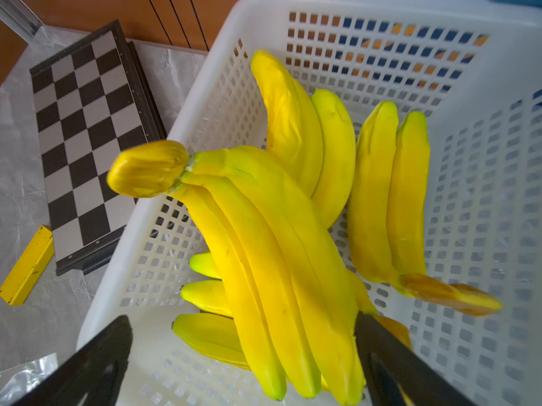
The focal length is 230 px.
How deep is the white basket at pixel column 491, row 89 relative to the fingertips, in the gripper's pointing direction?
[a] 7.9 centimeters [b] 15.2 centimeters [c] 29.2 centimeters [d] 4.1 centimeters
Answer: [b]
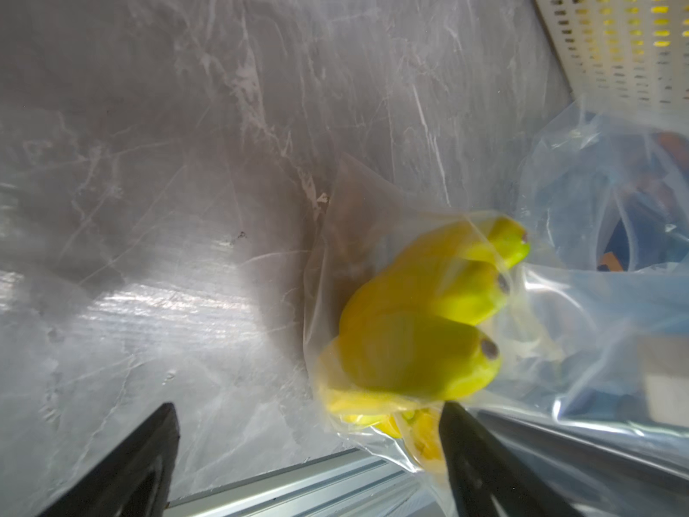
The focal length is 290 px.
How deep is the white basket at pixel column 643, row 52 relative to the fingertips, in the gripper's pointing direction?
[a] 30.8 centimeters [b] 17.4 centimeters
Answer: [b]
